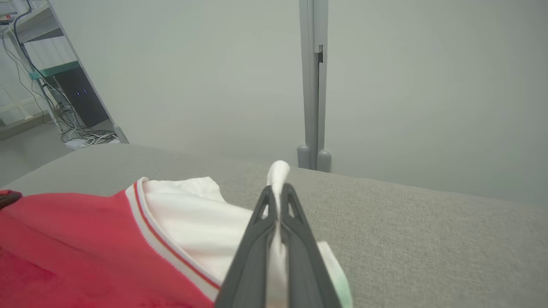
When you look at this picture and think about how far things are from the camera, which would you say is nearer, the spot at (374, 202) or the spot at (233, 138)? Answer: the spot at (374, 202)
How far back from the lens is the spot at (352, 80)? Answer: 0.472m
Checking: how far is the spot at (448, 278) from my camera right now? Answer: 0.171m
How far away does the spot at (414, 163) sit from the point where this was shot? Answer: 0.505m
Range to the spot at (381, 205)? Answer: 0.252m
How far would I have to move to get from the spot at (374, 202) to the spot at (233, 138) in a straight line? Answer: 0.583m
